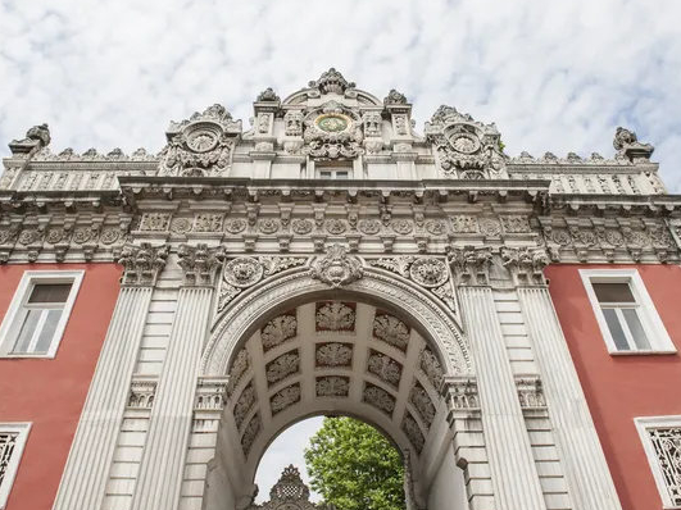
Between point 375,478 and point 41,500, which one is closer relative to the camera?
point 41,500

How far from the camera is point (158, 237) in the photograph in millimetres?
13553

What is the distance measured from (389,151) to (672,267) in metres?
8.55

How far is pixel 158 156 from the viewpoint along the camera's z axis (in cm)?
1595

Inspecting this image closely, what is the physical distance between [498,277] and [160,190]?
9192mm

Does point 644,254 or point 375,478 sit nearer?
point 644,254

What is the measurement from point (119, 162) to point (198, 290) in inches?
234

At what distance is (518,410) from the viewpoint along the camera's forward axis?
36.8 ft

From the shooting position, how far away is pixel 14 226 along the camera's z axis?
1426cm

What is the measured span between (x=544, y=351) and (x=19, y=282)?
13.2m

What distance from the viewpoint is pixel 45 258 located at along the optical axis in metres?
13.8

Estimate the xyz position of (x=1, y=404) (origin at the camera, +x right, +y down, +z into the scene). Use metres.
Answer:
(-7.48, 3.30, 11.38)

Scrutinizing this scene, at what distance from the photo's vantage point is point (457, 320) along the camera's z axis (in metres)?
12.6

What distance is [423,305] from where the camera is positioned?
1286 centimetres

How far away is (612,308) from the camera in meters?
13.9

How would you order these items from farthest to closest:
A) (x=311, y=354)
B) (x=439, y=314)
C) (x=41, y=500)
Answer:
(x=311, y=354), (x=439, y=314), (x=41, y=500)

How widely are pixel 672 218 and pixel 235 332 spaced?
12.8 meters

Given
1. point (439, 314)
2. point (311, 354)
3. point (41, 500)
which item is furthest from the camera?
point (311, 354)

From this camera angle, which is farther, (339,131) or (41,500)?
(339,131)

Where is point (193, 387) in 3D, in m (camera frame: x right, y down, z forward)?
(-3.21, 2.89, 11.29)

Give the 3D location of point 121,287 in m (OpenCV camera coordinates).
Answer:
(-5.45, 0.81, 12.86)

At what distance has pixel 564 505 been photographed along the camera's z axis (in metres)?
10.3

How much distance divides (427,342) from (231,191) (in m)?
6.49
